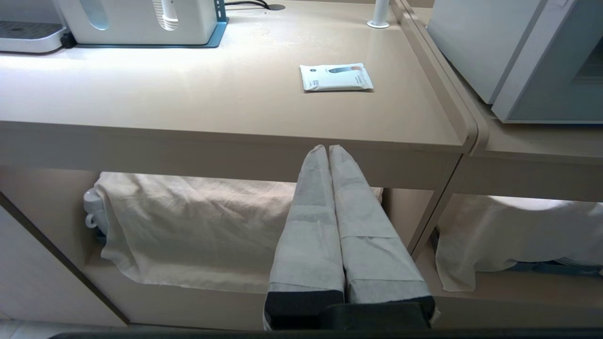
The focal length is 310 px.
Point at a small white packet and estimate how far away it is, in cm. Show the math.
Position in the image: (325, 76)
Opposite edges: (302, 78), (368, 76)
Apparent size = √((368 − 302)² + (78 − 76)²) = 66 px
Physical size ≈ 12.1 cm
Depth = focal length × physical size ÷ apparent size = 310 × 12.1 ÷ 66 = 56.8 cm
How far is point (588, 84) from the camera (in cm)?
41.5
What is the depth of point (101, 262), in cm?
83.1
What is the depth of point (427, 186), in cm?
50.4
